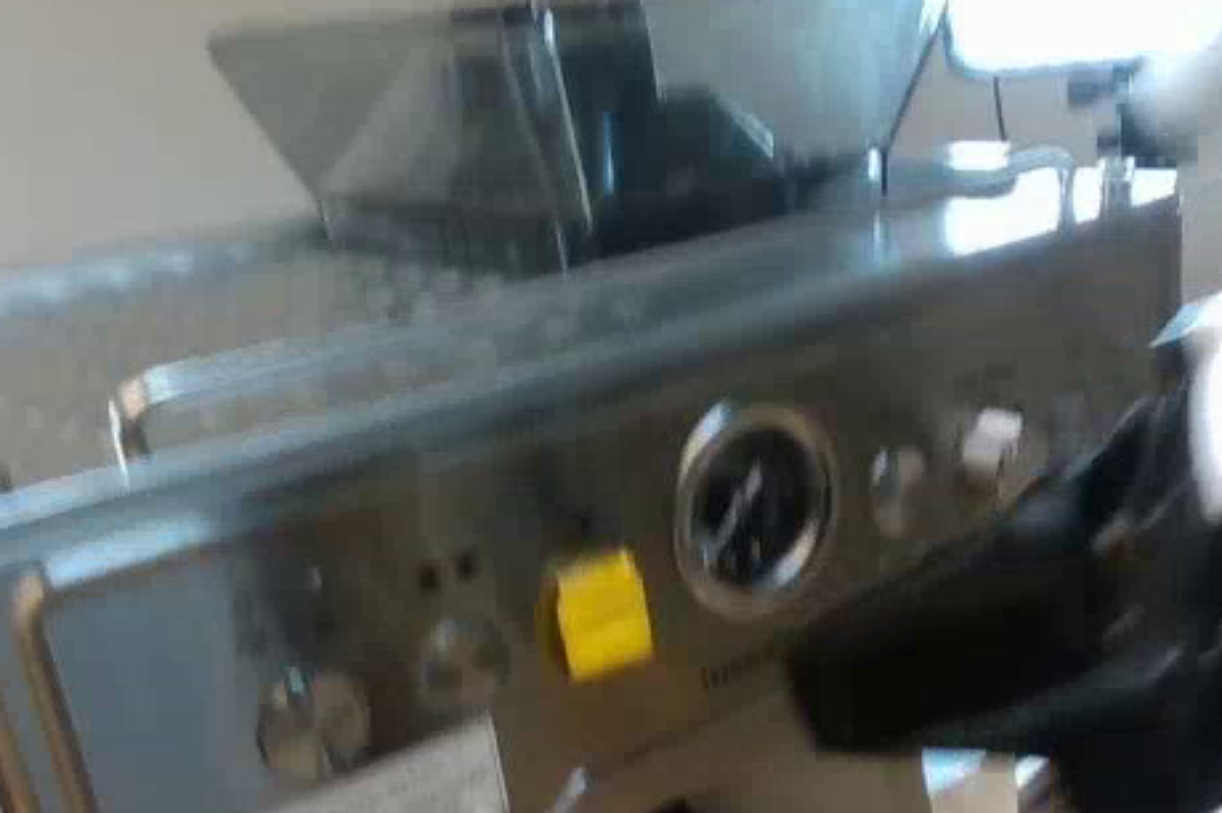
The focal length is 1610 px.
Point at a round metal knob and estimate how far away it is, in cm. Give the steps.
Pixel: (312, 723)
Endpoints: (258, 721), (367, 728)
Span in the image = sqrt((367 - 258)^2 + (728 - 721)^2) = 109 px
Real span ≈ 1.9 cm
Distance = focal length * real span / span in the image = 1610 * 1.9 / 109 = 28.1 cm
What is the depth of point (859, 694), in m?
0.272
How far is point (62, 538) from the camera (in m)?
0.239
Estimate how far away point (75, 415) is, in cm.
28.7
